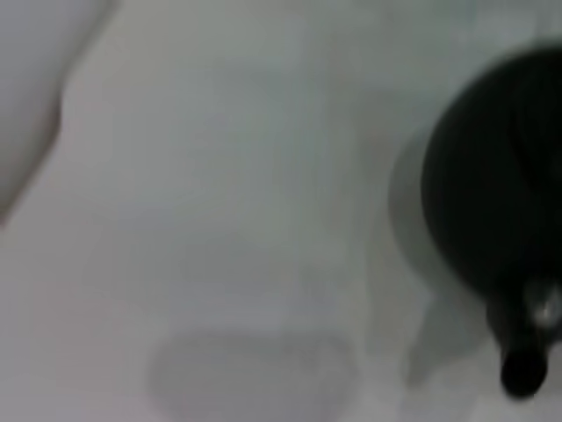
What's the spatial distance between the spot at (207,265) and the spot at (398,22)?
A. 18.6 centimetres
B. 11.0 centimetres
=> A. 18.6 centimetres
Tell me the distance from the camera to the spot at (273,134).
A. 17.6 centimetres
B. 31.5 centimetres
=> B. 31.5 centimetres
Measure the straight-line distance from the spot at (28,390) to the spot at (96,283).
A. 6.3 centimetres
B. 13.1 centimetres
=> A. 6.3 centimetres
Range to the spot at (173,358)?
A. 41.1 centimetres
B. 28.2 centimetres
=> B. 28.2 centimetres
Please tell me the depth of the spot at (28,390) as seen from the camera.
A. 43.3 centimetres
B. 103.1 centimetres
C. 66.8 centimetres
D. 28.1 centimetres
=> D. 28.1 centimetres
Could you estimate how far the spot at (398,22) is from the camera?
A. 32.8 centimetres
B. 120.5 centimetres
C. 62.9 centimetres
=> A. 32.8 centimetres
